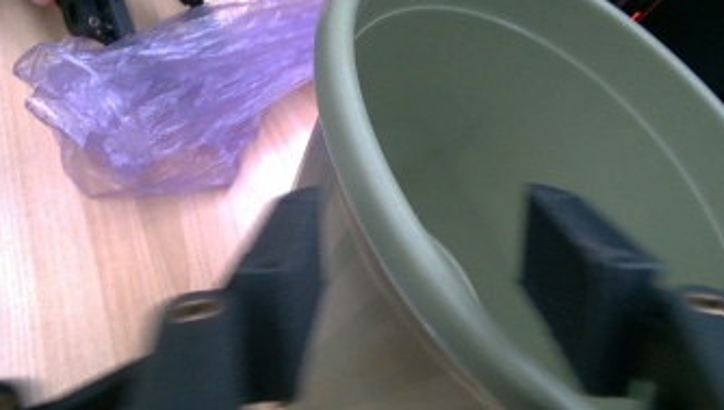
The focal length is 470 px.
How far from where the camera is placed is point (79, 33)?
27.3 centimetres

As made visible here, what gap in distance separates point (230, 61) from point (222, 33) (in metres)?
0.022

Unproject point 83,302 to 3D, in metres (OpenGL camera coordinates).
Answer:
(-0.142, -0.050, -0.249)

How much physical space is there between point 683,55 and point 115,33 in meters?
1.896

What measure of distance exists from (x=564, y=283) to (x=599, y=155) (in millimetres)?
171

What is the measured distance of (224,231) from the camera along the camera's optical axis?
0.299 m

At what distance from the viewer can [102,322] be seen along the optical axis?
0.248 meters

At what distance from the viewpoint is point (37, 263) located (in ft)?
0.821

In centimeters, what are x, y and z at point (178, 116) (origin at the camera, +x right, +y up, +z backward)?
(-11.2, 5.5, -29.2)

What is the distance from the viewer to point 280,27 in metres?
0.349

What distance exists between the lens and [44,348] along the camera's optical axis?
0.234m

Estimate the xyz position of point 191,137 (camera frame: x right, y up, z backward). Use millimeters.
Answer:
(-105, 42, -295)

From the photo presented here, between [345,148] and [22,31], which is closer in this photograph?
[345,148]

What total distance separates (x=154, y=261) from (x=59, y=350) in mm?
61

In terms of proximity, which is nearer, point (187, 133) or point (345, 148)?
point (345, 148)

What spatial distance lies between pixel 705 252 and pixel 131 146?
0.297 m

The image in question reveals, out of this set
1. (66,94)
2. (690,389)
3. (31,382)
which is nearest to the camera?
(690,389)

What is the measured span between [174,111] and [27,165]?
0.277 feet

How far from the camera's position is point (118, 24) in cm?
28.3

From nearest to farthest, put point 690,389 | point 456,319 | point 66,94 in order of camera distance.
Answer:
point 690,389 → point 456,319 → point 66,94

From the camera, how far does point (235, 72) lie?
31.6cm

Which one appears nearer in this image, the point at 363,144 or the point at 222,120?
the point at 363,144

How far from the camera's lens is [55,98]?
0.257 m
